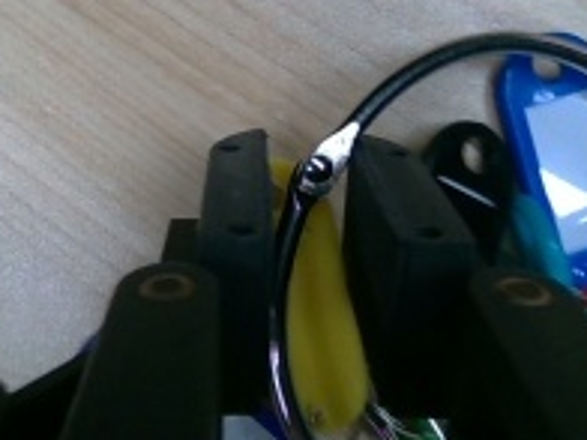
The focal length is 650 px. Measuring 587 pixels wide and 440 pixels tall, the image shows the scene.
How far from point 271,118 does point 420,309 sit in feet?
0.172

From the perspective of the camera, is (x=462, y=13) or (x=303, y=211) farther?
(x=462, y=13)

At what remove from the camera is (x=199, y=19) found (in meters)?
0.110

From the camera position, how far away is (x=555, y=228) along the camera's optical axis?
0.100 meters

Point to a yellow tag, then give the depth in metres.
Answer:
[324,324], 0.090 metres

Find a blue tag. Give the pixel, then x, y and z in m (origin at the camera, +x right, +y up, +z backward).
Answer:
[567, 157], at (0.047, 0.011, -0.114)

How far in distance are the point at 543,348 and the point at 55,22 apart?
0.090m

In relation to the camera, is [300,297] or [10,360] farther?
[10,360]

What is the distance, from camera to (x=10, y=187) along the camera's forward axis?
4.33 inches

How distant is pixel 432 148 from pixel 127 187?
0.172 ft

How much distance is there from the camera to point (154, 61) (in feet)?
0.362

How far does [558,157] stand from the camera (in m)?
0.112

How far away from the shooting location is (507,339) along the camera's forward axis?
0.210 ft

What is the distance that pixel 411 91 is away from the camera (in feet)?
0.389

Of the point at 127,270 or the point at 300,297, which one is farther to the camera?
the point at 127,270

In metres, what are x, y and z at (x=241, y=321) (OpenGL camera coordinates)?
(-0.006, -0.011, -0.072)

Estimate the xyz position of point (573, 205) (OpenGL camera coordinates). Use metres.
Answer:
(0.049, 0.003, -0.118)

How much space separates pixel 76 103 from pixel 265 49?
3.4 cm

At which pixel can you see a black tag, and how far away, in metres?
[471, 163], 0.101 metres

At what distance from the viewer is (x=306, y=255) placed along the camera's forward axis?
0.092 meters
